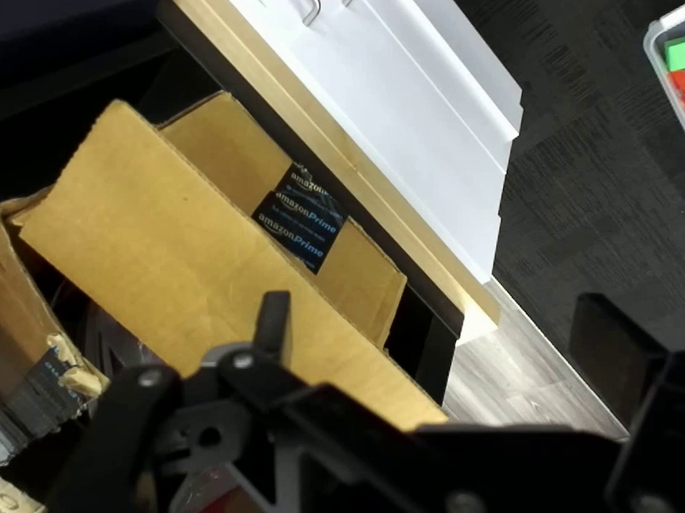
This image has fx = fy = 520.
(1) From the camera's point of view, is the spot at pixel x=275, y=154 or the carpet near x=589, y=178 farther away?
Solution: carpet near x=589, y=178
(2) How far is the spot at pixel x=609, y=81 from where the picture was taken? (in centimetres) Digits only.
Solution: 121.4
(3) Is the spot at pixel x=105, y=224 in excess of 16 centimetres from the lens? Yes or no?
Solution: Yes
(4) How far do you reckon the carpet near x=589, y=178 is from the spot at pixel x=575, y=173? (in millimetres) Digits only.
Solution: 37
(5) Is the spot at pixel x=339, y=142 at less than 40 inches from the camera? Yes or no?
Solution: Yes
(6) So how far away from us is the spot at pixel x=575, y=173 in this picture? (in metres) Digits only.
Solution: 1.351
